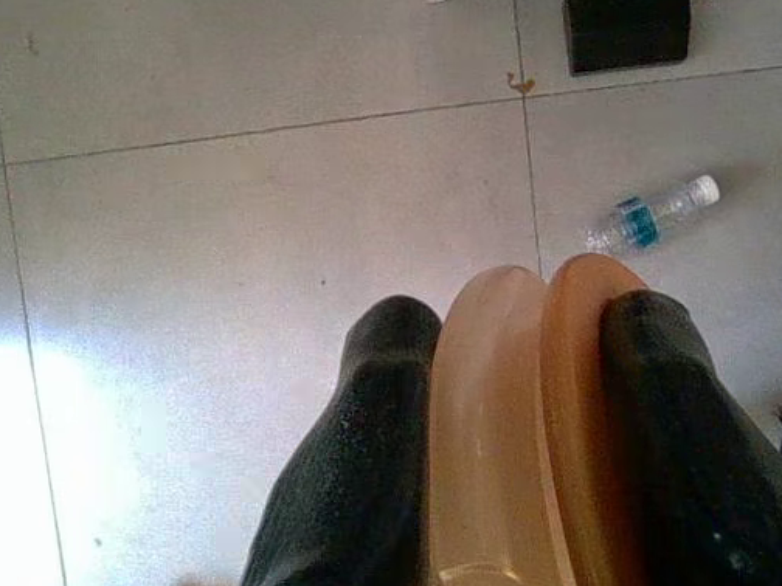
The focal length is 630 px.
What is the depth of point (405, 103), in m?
0.640
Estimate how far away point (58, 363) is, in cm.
69.7
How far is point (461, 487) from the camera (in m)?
0.071
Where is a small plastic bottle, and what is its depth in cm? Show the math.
Position in the image: (638, 222)
Opposite edges: (586, 239), (718, 198)
Apparent size = √((718 - 586)² + (239 - 198)²) = 138 px
Real size ≈ 13.1 cm
Distance from the camera = focal length × real size / apparent size = 630 × 13.1 / 138 = 59.8 cm
